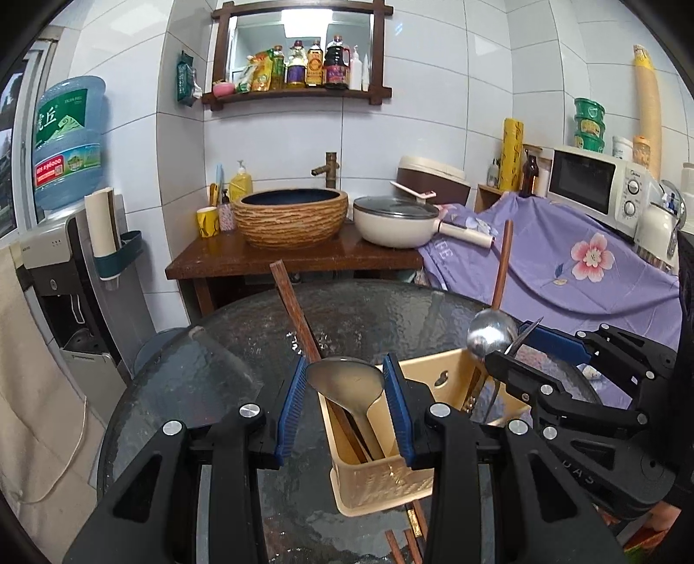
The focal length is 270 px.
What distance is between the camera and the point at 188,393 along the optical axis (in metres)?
0.317

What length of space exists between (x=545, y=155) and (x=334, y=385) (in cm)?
127.3

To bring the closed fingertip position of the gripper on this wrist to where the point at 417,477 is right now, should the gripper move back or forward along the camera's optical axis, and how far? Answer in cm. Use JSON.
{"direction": "forward", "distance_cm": 2.8}

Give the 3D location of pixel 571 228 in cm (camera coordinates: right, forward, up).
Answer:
(76.1, 64.5, 21.5)

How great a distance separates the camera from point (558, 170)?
723mm

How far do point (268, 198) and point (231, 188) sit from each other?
0.550ft

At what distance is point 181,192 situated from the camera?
763 mm

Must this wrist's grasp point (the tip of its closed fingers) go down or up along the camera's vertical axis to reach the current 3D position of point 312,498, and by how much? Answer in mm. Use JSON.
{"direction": "down", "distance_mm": 178}

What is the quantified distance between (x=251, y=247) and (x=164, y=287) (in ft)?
1.154

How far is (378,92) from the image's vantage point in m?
0.847

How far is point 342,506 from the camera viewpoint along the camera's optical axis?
198 millimetres

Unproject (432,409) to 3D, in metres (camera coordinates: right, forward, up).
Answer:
(0.027, 0.076, -0.037)

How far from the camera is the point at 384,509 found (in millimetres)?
201

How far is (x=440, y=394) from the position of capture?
210 mm

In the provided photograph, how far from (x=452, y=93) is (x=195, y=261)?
1.286 meters

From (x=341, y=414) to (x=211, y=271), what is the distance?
694 millimetres

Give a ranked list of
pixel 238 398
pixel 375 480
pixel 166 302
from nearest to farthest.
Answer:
pixel 375 480 < pixel 238 398 < pixel 166 302

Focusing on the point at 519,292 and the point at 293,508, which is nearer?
the point at 293,508

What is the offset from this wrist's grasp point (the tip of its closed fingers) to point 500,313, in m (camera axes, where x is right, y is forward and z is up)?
(0.123, 0.056, 0.018)

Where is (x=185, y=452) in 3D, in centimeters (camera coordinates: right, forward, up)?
(-4.6, 5.6, -4.6)

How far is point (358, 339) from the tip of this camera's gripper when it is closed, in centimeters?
32.1

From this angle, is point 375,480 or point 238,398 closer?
point 375,480

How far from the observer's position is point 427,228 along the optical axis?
30.09 inches

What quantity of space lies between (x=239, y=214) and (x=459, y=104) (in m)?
1.099

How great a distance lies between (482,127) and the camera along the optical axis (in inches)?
39.66

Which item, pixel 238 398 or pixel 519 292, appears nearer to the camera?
pixel 238 398

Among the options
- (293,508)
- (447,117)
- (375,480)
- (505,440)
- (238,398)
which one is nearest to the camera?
(505,440)
